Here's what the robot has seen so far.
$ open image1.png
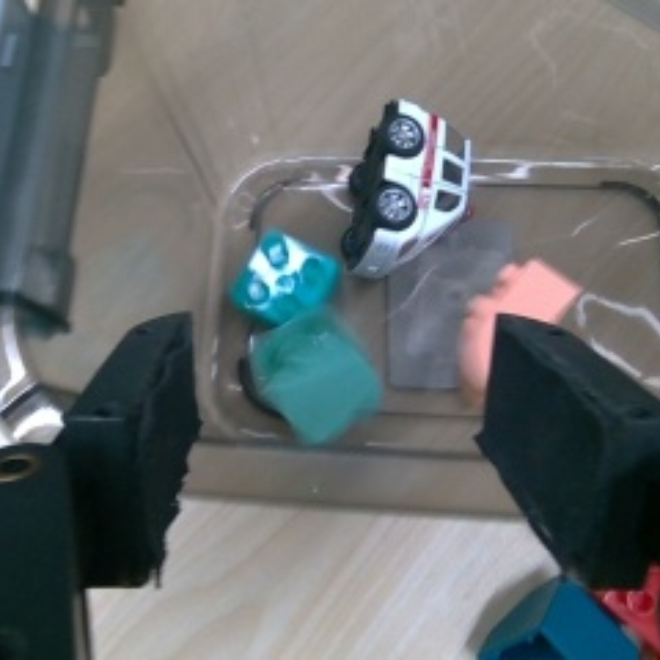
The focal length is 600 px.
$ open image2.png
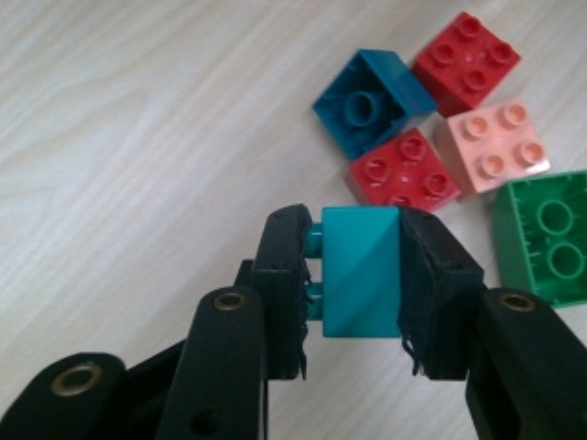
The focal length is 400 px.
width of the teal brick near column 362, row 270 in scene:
2 cm
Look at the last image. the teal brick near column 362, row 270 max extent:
3 cm
